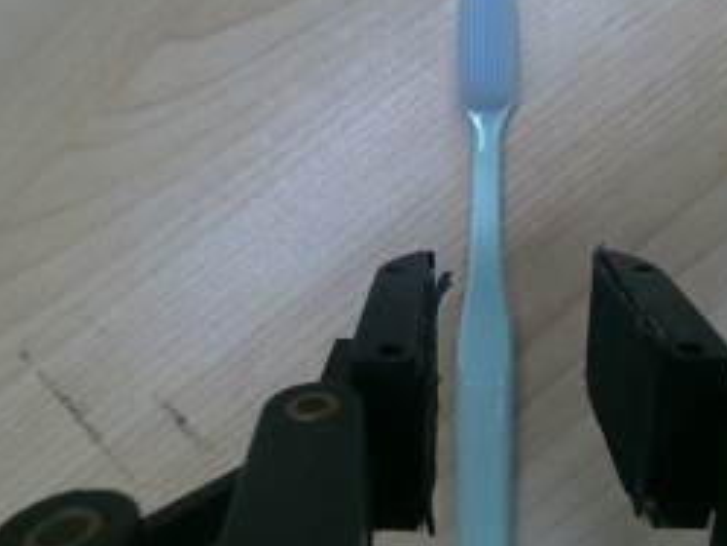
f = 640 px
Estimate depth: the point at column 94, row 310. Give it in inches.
The point at column 94, row 310 lies at roughly 6.4 in from the camera.
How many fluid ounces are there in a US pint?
16 fluid ounces
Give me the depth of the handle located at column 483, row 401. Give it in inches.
The range from the camera to the handle located at column 483, row 401 is 5.6 in.
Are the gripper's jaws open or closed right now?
The gripper is open.
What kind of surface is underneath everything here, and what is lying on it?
A light blue toothbrush is lying on a pale wood-grain surface.
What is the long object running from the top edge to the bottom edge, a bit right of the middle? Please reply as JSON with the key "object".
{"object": "toothbrush"}
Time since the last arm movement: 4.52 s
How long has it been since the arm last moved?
It has been 4.52 s since the last arm movement.
